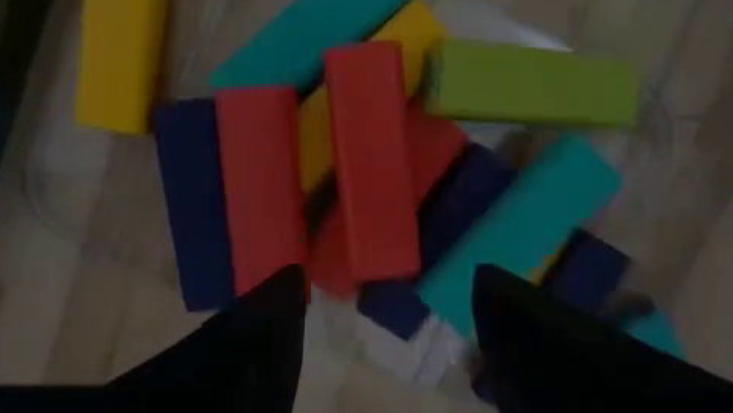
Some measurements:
**Guess how far point <40, 37> is from the lens.
A: 4.3 inches B: 6.8 inches**
B

**Camera distance of point <95, 200>?
A: 7.3 inches B: 3.5 inches C: 32.6 inches D: 15.4 inches**
A

**Where along the depth axis is point <2, 165>, counting from the camera?
A: 7.1 inches B: 2.5 inches C: 4.2 inches**
A

**I'd like the distance from the camera to point <462, 195>.
A: 6.7 inches B: 3.5 inches**
A

**Distance from camera: which is greater, point <660, 307> or point <250, 299>?
A: point <250, 299> B: point <660, 307>**
B

**Report the depth value at point <19, 285>.
A: 29.9 inches B: 18.8 inches C: 7.4 inches D: 11.8 inches**
C

**how far point <95, 200> from point <40, 37>
A: 4.6 inches B: 2.4 inches**
B

